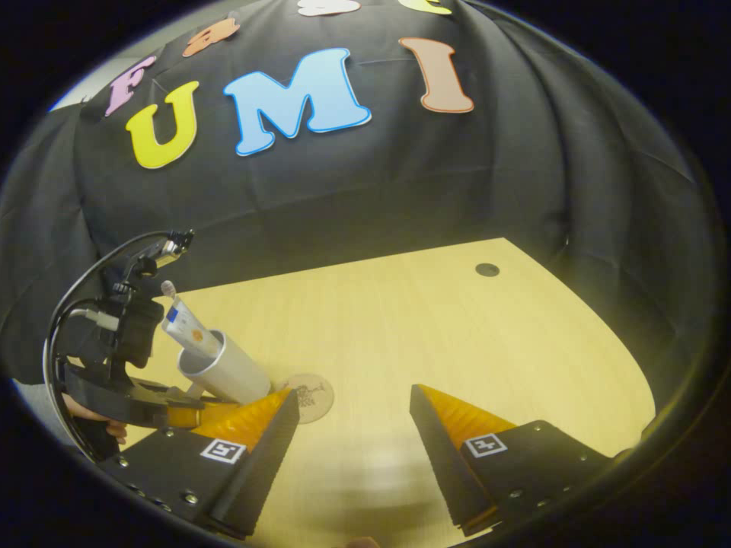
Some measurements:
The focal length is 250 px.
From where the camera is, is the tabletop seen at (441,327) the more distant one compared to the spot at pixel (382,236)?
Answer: No.
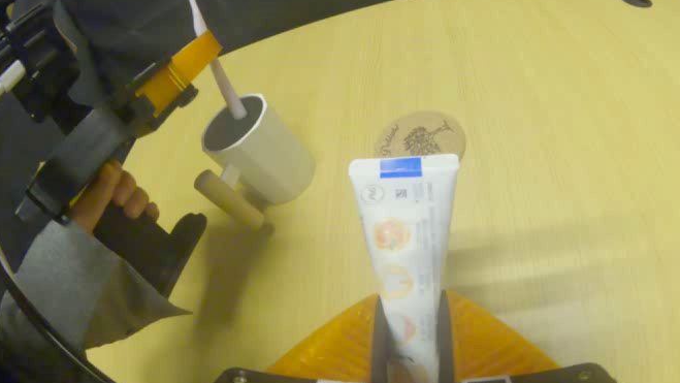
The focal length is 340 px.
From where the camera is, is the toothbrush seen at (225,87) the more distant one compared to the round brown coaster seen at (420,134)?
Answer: No.
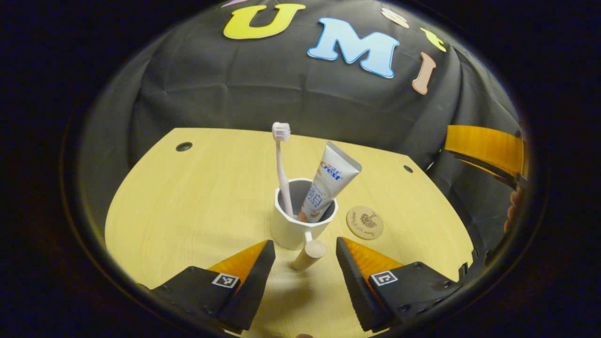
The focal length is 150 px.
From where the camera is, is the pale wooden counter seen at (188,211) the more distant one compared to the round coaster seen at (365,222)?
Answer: No.
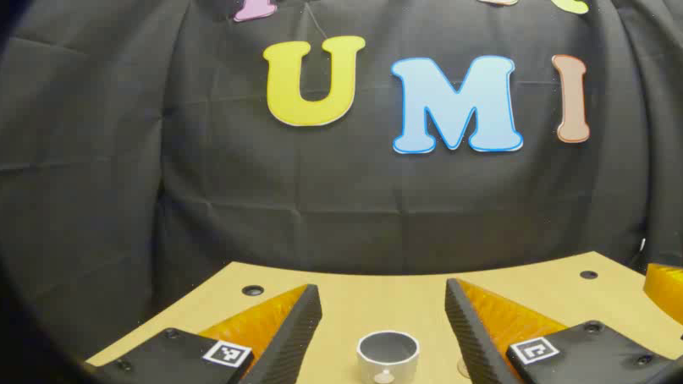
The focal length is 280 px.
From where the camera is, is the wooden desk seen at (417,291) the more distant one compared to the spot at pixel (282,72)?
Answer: No.
